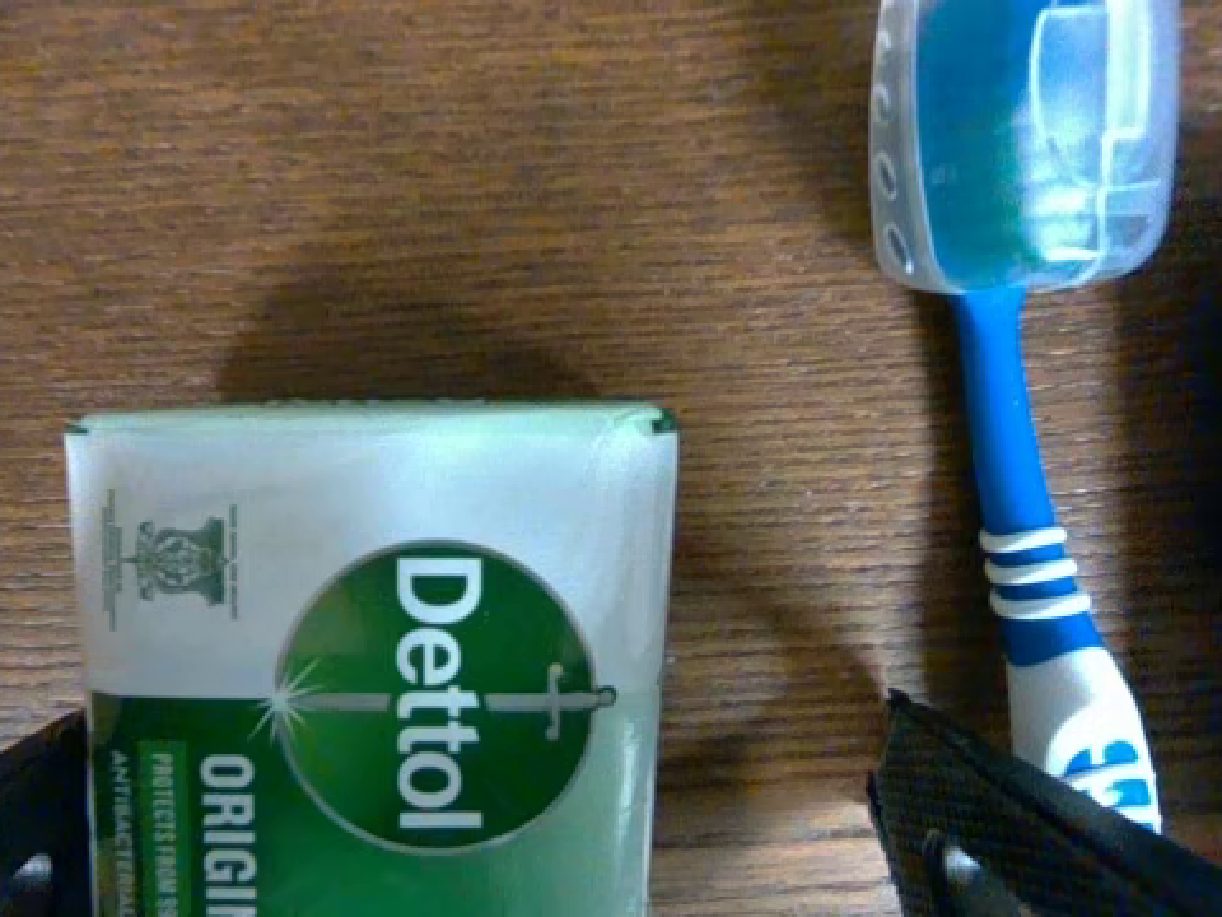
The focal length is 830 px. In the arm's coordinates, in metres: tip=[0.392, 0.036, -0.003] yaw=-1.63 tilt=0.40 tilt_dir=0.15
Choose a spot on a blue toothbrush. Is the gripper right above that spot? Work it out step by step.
Blue toothbrush: at (1024, 103)
Spot straight below the gripper: (494, 753)
Gap right in the image ≈ 0.047 m
Gap up in the image ≈ 0.067 m
Image right, in the arm's axes = (cos(yaw), sin(yaw)) = (cos(-1.63), sin(-1.63)) = (-0.059, -0.998)
Image up, in the arm's axes = (-sin(yaw), cos(yaw)) = (0.998, -0.059)
Move = gap right × image right + gap up × image up = 0.047 × (-0.059, -0.998) + 0.067 × (0.998, -0.059) = (0.064, -0.051) m
Target = tip + move = (0.392, 0.036) + (0.064, -0.051) = (0.456, -0.015) m
Distance to move = √(0.064² + (-0.051)²) = 0.082 m
Lined up (within 0.02 m)? 0.082 ≥ 0.02, so no
